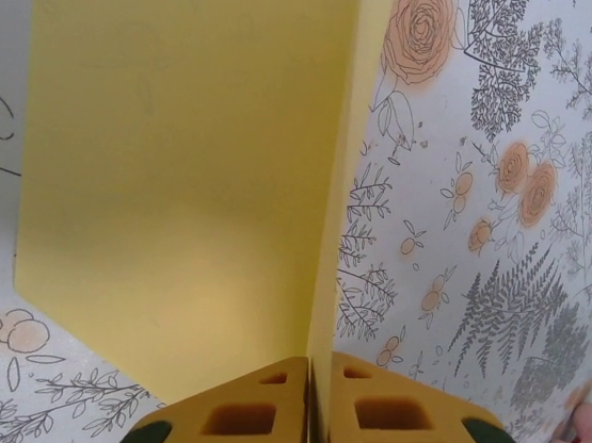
<question>Which is at less depth: the spot at pixel (264, 23) or the spot at pixel (374, 373)?</question>
<answer>The spot at pixel (374, 373), by the look of it.</answer>
<question>From the camera, how far is the paper plane near (185, 176)? No need to be exact.</question>
<answer>Maybe 115 mm.</answer>
<question>The spot at pixel (584, 269) vs the spot at pixel (202, 271), which is nearer the lens?</question>
<answer>The spot at pixel (202, 271) is closest.</answer>
<question>I'm trying to figure out how much farther back the spot at pixel (521, 334) is than the spot at pixel (136, 163). Any idea? No need to be exact.</question>
<answer>Estimated 190 mm.</answer>
<question>Looking at this photo, what's the depth of the spot at pixel (161, 367)? No need to be exact.</question>
<answer>127 mm, roughly.</answer>
<question>Not the pixel distance, the real one: how far is the spot at pixel (202, 271) from the paper plane near (185, 176)? No need to be exact.</question>
<answer>Best guess: 28 mm.</answer>
<question>Judging from the image, how far is the spot at pixel (584, 269) from the spot at pixel (264, 23)? No need to be exact.</question>
<answer>The distance is about 342 mm.</answer>
